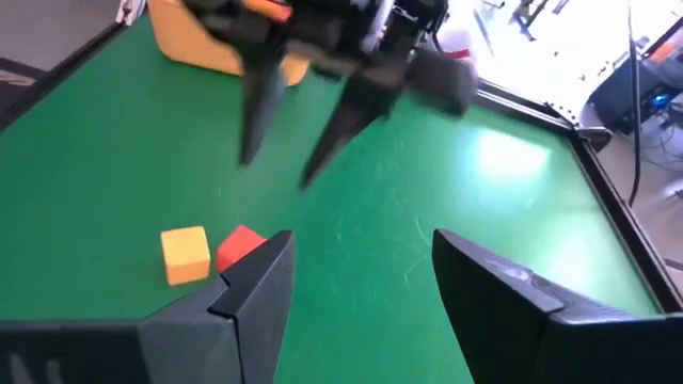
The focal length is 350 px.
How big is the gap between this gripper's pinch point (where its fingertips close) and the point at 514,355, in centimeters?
4.9

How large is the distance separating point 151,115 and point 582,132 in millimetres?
689

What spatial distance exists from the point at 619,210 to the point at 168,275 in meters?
0.60

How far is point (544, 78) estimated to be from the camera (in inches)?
126.07

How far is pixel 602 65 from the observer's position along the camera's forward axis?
11.445ft

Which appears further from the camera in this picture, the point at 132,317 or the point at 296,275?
the point at 296,275

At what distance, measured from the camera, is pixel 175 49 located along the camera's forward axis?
1.320 feet

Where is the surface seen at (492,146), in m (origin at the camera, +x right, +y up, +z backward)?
(0.234, 0.068, -0.532)

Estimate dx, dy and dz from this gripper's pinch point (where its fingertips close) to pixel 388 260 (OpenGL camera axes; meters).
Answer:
(0.036, -0.049, -0.225)

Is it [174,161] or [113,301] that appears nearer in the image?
[113,301]

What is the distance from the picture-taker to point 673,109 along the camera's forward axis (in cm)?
306.7

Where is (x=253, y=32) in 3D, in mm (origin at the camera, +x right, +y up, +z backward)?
(-50, 91, -198)

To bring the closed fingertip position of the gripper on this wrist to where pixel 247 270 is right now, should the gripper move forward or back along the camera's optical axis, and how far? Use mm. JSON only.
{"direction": "back", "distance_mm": 32}

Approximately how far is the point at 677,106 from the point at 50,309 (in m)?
4.33

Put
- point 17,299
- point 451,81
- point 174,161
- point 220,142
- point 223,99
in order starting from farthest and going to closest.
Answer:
1. point 223,99
2. point 220,142
3. point 174,161
4. point 17,299
5. point 451,81

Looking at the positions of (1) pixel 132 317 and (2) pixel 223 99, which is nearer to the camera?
(1) pixel 132 317

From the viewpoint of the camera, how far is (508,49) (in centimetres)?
334.6

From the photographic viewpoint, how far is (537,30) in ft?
13.53

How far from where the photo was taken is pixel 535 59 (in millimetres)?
3452

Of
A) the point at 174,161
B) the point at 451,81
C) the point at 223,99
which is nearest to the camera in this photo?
the point at 451,81

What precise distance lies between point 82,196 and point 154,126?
0.332 ft

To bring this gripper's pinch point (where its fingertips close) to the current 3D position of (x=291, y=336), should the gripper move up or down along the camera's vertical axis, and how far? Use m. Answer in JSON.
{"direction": "down", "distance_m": 0.092}

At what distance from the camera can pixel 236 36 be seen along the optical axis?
7.86 inches

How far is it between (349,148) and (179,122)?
0.19 meters

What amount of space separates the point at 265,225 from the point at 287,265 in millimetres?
230

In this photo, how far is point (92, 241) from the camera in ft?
0.85

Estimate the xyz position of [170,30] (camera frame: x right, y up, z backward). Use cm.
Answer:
(-19.0, 17.9, -38.5)
